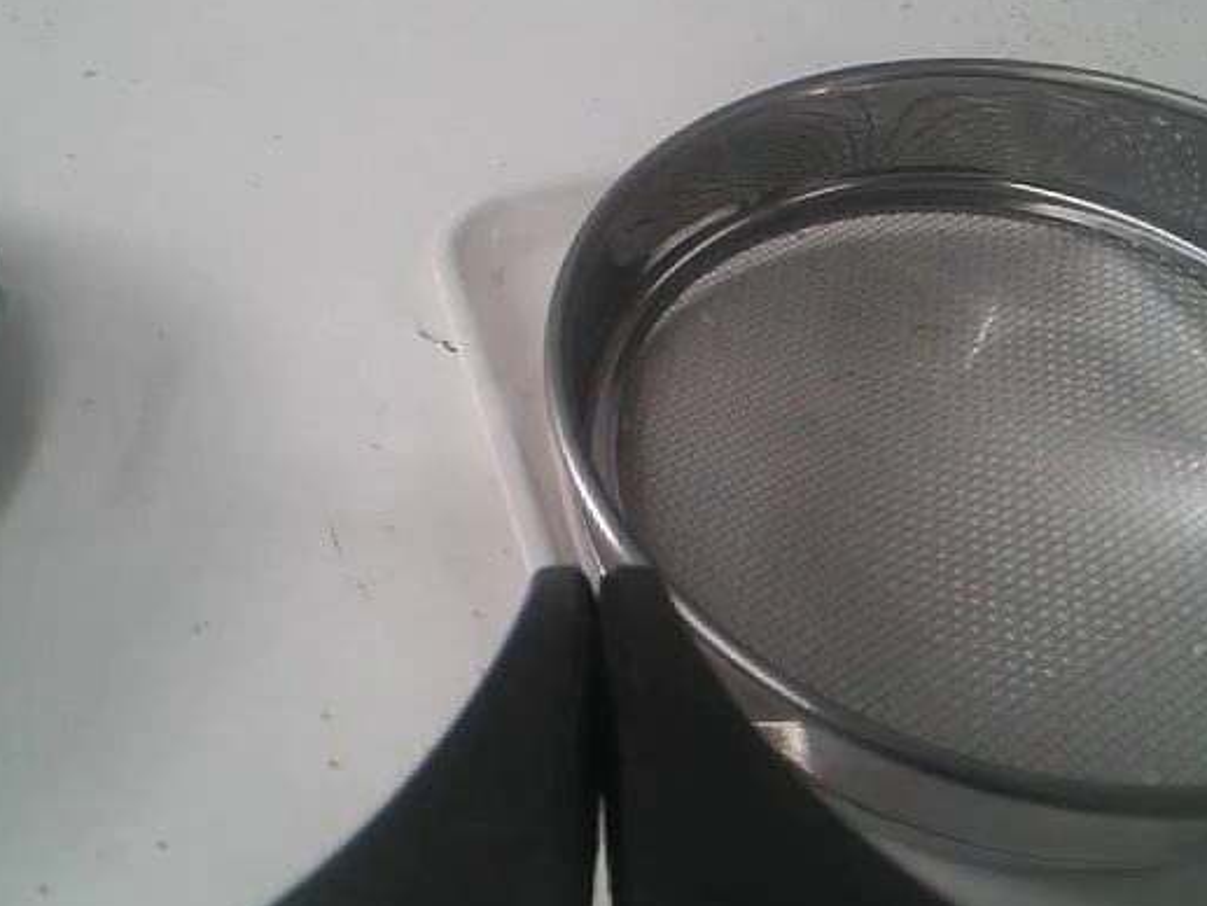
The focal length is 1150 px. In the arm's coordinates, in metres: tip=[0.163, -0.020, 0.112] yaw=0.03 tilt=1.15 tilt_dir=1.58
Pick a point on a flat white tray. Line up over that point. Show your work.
Flat white tray: pixel (489, 281)
Going straight down, the gripper lands: below the picture
Offset right in the picture ≈ -0.022 m
Offset up in the picture ≈ 0.192 m
Picture right, in the arm's axes = (cos(yaw), sin(yaw)) = (cos(0.03), sin(0.03)) = (1.000, 0.030)
Picture up, in the arm's axes = (-sin(yaw), cos(yaw)) = (-0.030, 1.000)
Move = offset right × picture right + offset up × picture up = -0.022 × (1.000, 0.030) + 0.192 × (-0.030, 1.000) = (-0.028, 0.191) m
Target = tip + move = (0.163, -0.020) + (-0.028, 0.191) = (0.135, 0.171) m
Length of the move = √((-0.028)² + 0.191²) = 0.193 m
Lined up before the move (within 0.02 m)? 0.193 ≥ 0.02, so no
